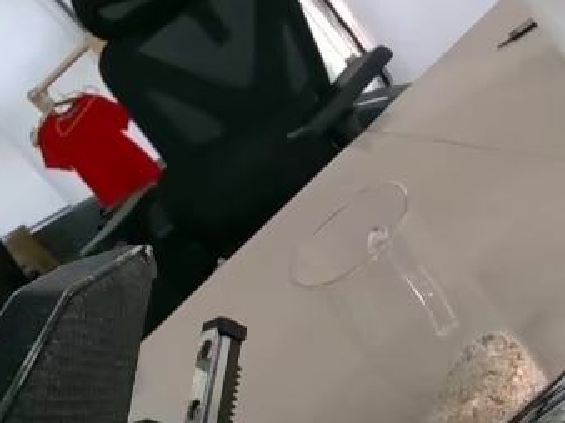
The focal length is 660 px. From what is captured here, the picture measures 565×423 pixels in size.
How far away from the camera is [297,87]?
1.131 metres

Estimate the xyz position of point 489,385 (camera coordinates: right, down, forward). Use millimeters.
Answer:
(83, 70, 259)

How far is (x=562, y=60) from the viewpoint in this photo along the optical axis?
0.532 m

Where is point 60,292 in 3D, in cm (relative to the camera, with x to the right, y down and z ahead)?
(-2.5, 0.9, 7.5)

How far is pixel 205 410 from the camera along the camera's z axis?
7.89 inches

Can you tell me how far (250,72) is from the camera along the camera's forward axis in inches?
45.57

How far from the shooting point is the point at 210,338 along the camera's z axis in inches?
8.82

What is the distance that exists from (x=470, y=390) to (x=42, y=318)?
0.230 m

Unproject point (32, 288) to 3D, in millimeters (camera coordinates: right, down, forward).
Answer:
(-29, 9, 78)

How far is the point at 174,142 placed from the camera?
49.53 inches

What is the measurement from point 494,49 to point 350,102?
384 millimetres

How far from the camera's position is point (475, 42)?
70.4 cm

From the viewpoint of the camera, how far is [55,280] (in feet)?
0.264

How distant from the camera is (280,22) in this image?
1.109 metres
